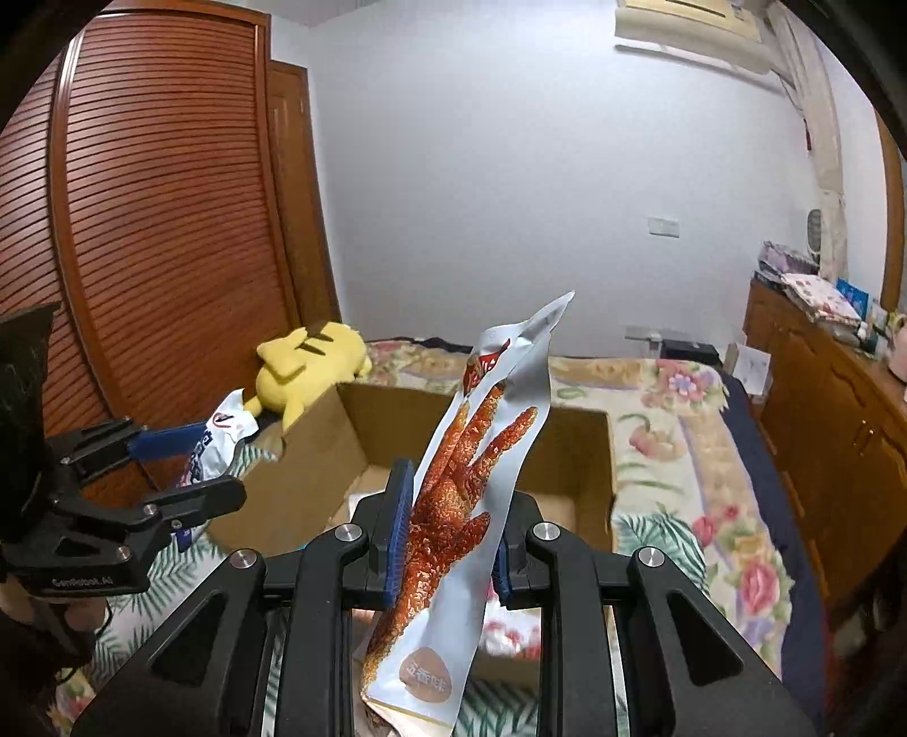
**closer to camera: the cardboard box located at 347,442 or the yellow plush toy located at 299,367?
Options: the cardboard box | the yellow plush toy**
the cardboard box

